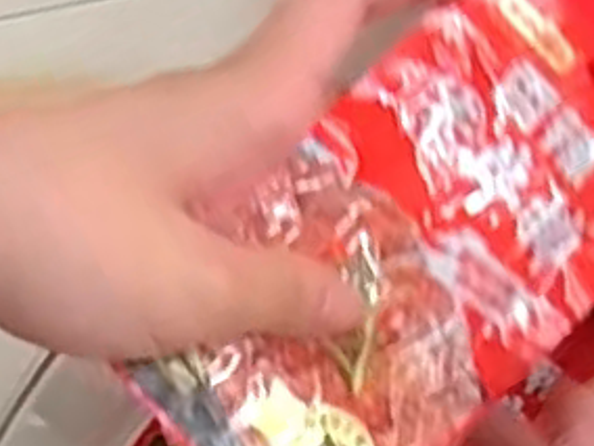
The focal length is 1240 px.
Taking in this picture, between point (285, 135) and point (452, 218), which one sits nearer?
point (285, 135)

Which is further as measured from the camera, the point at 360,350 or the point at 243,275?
the point at 360,350

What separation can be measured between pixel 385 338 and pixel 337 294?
0.068 feet

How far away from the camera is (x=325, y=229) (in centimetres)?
29.4

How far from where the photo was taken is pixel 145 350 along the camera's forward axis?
0.25m

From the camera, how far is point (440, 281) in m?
0.29

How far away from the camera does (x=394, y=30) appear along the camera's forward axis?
30.0cm

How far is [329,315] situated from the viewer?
281 mm

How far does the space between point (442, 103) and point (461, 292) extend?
0.150ft

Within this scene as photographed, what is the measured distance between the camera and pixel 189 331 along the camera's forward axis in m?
0.25

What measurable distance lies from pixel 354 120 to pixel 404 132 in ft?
0.04

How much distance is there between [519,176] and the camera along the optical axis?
0.30 m

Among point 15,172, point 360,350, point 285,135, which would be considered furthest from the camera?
point 360,350

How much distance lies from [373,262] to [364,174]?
2.2 centimetres

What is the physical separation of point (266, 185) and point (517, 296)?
0.221 feet

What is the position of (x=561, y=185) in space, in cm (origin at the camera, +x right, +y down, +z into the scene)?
(6.5, -0.9, 30.5)

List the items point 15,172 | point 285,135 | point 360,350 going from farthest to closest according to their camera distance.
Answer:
1. point 360,350
2. point 285,135
3. point 15,172

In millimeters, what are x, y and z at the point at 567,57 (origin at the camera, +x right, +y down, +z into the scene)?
(68, -41, 310)

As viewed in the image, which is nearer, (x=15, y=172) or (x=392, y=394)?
(x=15, y=172)

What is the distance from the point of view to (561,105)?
0.31 m

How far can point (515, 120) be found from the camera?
304 millimetres

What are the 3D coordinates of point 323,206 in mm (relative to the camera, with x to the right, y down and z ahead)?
(6, -4, 294)

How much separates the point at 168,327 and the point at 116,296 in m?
0.02
